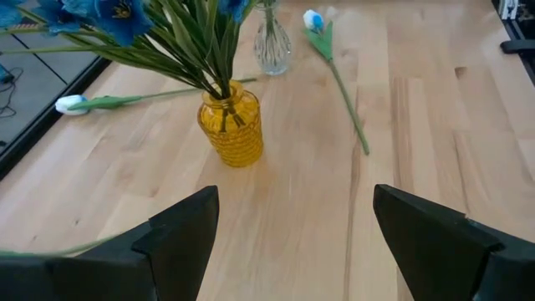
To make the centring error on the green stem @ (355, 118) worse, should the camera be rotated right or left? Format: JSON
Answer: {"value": "left"}
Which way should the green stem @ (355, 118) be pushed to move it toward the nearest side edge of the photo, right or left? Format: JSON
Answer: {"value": "right"}
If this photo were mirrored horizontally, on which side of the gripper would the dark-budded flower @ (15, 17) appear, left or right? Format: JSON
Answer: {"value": "right"}
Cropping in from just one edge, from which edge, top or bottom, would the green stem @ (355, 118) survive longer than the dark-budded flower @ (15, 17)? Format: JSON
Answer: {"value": "top"}
